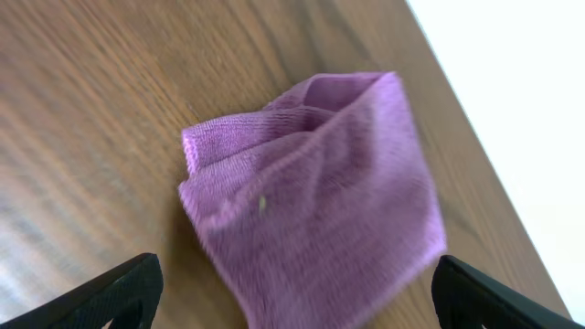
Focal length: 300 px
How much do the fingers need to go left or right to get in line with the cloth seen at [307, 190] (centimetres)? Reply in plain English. 0.6 cm right.
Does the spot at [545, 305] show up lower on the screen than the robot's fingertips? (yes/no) Yes.
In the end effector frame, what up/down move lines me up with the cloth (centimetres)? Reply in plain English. Roughly 0.4 cm up.
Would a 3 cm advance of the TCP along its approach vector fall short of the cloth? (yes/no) yes
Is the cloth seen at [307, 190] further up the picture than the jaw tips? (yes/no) Yes.
